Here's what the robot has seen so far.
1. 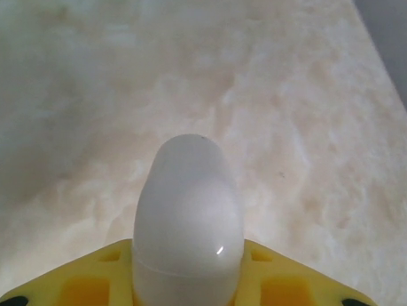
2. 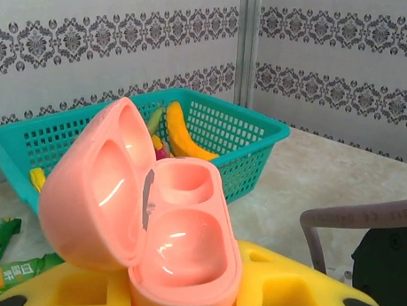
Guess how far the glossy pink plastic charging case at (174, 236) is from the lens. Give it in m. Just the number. 0.076
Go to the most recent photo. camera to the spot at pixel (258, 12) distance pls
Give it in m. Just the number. 0.826
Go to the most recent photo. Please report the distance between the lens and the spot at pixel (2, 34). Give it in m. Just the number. 0.463
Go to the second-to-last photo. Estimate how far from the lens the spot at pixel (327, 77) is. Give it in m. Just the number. 0.339
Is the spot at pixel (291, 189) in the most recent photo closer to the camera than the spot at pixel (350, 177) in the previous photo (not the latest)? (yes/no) No.
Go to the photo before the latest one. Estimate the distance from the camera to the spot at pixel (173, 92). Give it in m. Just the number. 0.207
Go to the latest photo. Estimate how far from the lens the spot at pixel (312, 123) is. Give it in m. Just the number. 0.833
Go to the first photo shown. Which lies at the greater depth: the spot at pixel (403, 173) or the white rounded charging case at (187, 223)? spot at pixel (403, 173)
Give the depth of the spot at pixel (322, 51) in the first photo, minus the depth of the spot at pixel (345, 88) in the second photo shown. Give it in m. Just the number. -0.409
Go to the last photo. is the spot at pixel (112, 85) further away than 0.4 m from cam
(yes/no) Yes.
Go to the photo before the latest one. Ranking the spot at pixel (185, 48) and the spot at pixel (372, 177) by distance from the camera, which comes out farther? spot at pixel (372, 177)
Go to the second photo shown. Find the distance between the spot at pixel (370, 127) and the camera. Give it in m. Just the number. 0.747
